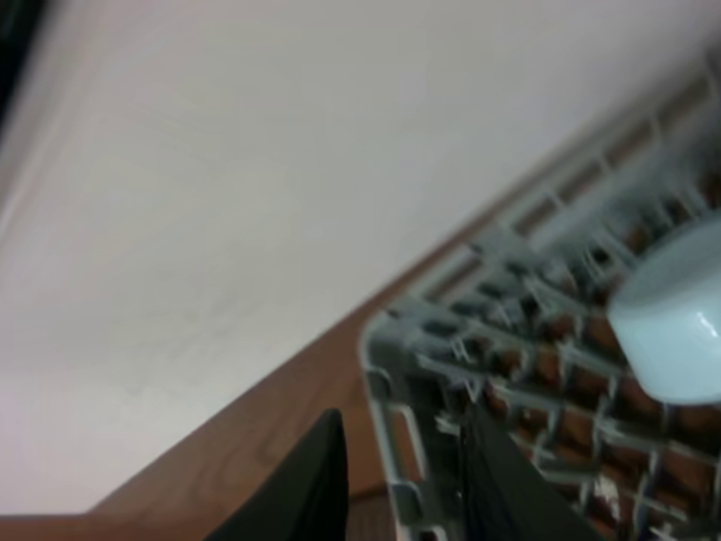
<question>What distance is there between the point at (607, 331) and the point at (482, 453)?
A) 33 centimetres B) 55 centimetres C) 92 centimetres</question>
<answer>A</answer>
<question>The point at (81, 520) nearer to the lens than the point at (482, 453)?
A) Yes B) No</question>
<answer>B</answer>
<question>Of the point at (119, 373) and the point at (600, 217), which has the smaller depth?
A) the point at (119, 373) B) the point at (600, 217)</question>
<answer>B</answer>
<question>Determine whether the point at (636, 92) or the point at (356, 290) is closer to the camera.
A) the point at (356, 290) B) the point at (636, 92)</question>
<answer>B</answer>
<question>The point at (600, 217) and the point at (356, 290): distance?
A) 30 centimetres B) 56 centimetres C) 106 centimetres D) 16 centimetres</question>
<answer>A</answer>
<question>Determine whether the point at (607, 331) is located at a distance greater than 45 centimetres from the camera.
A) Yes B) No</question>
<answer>B</answer>
